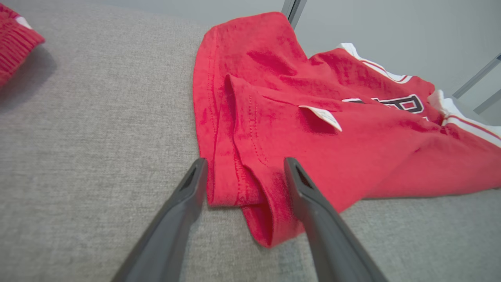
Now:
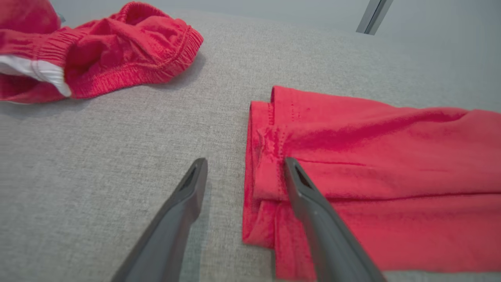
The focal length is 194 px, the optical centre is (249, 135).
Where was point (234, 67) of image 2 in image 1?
[99, 77]
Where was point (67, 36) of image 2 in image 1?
out of view
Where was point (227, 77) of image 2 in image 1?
[83, 92]
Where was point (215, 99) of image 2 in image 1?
[53, 129]
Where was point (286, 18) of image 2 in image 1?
[202, 17]
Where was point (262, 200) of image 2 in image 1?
moved
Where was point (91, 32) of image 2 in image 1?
out of view
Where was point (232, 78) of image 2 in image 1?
[91, 94]
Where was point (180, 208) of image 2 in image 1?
on the gripper
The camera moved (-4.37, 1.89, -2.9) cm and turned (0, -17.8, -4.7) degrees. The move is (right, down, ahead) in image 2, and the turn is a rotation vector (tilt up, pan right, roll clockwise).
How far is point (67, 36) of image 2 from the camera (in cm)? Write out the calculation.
Same point in image 1: out of view, so can't triangulate
Estimated depth ≈ 13.1 cm
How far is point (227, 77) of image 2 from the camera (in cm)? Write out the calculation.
Same point in image 1: (83, 92)
Lens distortion: small
Corrected for the turn = (83, 92) rotated by (0, 17.8, 4.7) degrees = (171, 91)
Parallax in x = 171 - 227 = -56 px
Pixels from centre = 171 - 249 = -78 px
Depth = (focal length · move right - pixels from centre · move ahead) / parallax = (194 · (-4.37) - (-78) · (-2.9)) / (-56) = (-847.78 - 226.2) / (-56) = -1073.98 / (-56) = 19.2 cm
